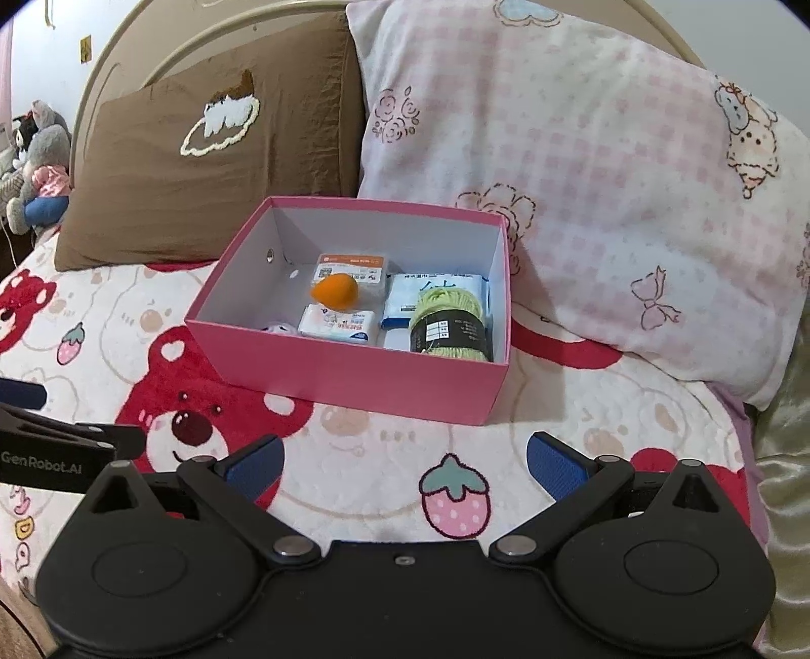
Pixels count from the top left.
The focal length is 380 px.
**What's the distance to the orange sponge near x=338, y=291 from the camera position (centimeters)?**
39.5 centimeters or so.

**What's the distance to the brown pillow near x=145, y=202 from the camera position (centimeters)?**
44.9 centimeters or so.

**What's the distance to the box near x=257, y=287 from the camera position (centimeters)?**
42.6 centimeters or so.

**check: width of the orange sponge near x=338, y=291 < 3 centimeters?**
No.

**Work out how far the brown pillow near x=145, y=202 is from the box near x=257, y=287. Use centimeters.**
Around 27.1 centimeters, point to point.

